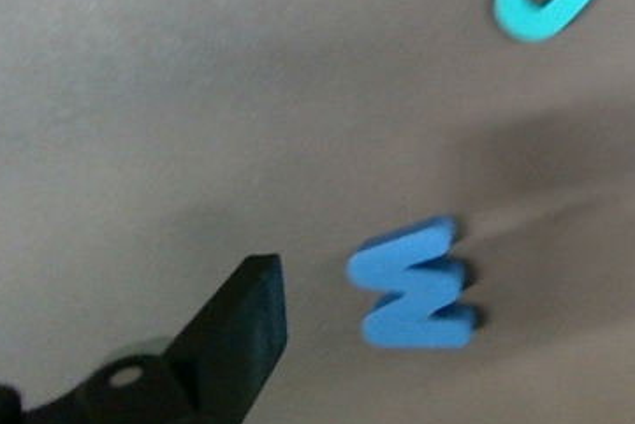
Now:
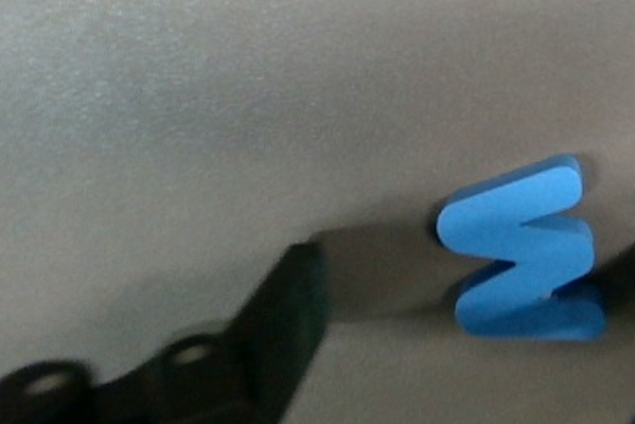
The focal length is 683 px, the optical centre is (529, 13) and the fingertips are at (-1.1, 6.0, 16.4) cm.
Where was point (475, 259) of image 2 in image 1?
[374, 292]
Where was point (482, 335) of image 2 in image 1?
[382, 343]
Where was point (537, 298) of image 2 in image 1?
[420, 318]
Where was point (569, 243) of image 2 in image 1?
[442, 280]
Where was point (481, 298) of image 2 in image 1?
[379, 318]
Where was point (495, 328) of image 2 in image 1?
[390, 338]
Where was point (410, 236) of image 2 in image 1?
[328, 273]
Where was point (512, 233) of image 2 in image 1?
[401, 273]
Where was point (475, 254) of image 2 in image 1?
[374, 288]
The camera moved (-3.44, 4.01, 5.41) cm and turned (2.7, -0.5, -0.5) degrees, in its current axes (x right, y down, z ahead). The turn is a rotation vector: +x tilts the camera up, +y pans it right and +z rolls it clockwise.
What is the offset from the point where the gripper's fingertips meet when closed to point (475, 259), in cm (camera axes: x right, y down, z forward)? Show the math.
Match in image 1: (374, 292)
Lens distortion: small
With the camera's turn undone = (374, 292) rotated by (-2.7, 0.5, 0.5) degrees = (375, 328)
Shift in x = 375 - 475 = -100 px
Pixels from centre = 375 - 529 = -154 px
Depth = (focal length × move right - pixels from centre × move ahead) / shift = (683 × (-3.44) - (-154) × 5.41) / (-100) = (-2349.52 - (-833.14)) / (-100) = -1516.38 / (-100) = 15.2 cm
Right of the camera = (x - centre x) × depth / focal length = (475 - 529) × 15.2 / 683 = -1.2 cm
Down from the camera = (y - centre y) × depth / focal length = (259 - 13) × 15.2 / 683 = 5.5 cm
From the fingertips = (right, down, depth) - fingertips = (-1.2, 5.5, 15.2) - (-1.1, 6.0, 16.4) = (-0.1, -0.5, -1.2) cm
Between the fingers? yes
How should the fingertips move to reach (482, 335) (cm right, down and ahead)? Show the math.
Match in image 1: (382, 343)
Lens distortion: small
With the camera's turn undone = (382, 343) rotated by (-2.7, 0.5, 0.5) degrees = (382, 382)
Shift in x = 382 - 482 = -100 px
Pixels from centre = 382 - 529 = -147 px
Depth = (focal length × move right - pixels from centre × move ahead) / shift = (683 × (-3.44) - (-147) × 5.41) / (-100) = (-2349.52 - (-795.27)) / (-100) = -1554.25 / (-100) = 15.5 cm
Right of the camera = (x - centre x) × depth / focal length = (482 - 529) × 15.5 / 683 = -1.1 cm
Down from the camera = (y - centre y) × depth / focal length = (335 - 13) × 15.5 / 683 = 7.3 cm
From the fingertips = (right, down, depth) - fingertips = (-1.1, 7.3, 15.5) - (-1.1, 6.0, 16.4) = (0.0, 1.3, -0.9) cm
Between the fingers? maybe
